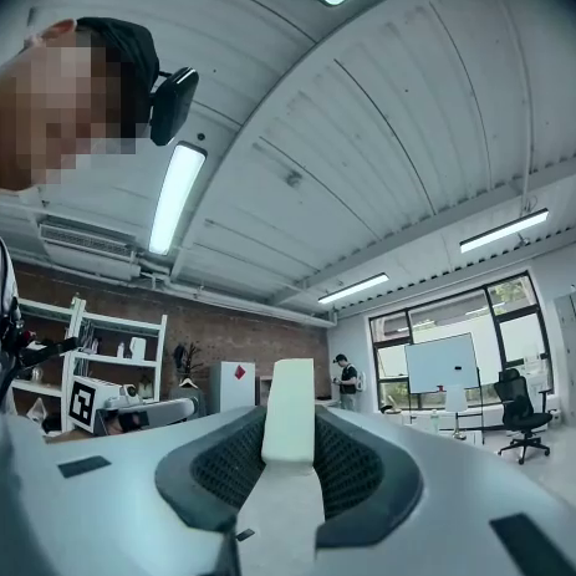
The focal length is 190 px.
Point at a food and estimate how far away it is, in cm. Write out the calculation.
Location: (291, 409)
Edge pixels: (267, 409), (315, 412)
Size in pixels = √((315 − 267)² + (412 − 409)²) = 48 px
Real size ≈ 2.4 cm
Distance from the camera = focal length × real size / size in pixels = 190 × 2.4 / 48 = 9.5 cm
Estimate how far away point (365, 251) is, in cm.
238.1
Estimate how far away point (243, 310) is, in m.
3.441
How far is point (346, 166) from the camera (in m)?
1.302
